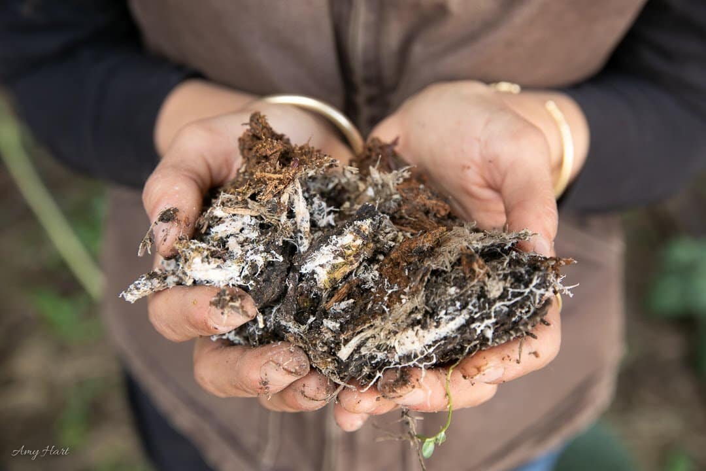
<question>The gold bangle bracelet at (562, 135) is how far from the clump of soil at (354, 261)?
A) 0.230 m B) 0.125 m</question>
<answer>B) 0.125 m</answer>
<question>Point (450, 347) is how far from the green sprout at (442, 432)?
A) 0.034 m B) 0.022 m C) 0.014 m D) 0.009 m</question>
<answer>A) 0.034 m</answer>
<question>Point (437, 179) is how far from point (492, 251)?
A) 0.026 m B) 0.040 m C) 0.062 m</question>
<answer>C) 0.062 m</answer>
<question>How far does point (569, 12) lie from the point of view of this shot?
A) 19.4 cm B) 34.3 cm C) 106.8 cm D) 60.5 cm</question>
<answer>B) 34.3 cm</answer>
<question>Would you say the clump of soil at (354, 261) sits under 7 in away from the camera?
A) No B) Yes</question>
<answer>A) No</answer>
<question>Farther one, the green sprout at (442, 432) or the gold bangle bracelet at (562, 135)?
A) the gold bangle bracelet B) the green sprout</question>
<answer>A) the gold bangle bracelet</answer>
